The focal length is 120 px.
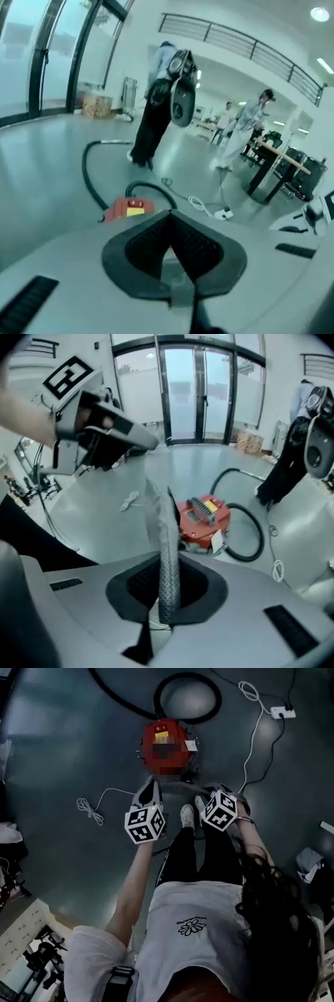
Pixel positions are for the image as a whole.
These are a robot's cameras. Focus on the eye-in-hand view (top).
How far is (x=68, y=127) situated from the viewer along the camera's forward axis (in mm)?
1610

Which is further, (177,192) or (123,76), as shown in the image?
(123,76)

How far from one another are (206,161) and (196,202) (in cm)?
115.7

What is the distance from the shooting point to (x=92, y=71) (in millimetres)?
2110

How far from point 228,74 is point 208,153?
9.544ft

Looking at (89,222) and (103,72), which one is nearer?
(89,222)

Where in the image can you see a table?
(278, 159)

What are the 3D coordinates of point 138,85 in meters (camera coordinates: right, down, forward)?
(-0.982, -2.728, 3.370)

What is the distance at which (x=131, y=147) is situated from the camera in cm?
169.6

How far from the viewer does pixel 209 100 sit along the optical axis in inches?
153.35

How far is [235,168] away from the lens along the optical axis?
87.78 inches

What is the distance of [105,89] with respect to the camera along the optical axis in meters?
2.665

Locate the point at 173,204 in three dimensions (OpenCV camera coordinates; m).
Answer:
(0.056, 0.329, 1.010)

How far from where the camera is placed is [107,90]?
108.04 inches

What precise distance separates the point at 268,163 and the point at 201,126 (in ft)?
9.025

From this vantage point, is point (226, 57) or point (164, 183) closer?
point (164, 183)

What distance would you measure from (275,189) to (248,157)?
5.722ft

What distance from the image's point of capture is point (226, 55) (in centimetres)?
234.9
